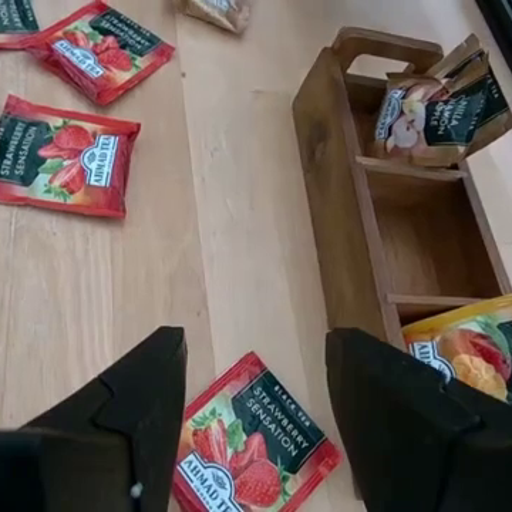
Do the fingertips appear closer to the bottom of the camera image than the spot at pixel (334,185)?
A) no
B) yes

B) yes

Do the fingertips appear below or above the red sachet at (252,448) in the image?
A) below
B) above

B) above

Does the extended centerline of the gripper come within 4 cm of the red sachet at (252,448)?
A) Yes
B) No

B) No

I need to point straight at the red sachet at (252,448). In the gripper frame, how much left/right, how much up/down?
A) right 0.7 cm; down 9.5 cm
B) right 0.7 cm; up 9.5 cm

A) right 0.7 cm; down 9.5 cm

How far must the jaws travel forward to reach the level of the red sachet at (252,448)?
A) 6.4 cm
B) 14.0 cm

A) 6.4 cm

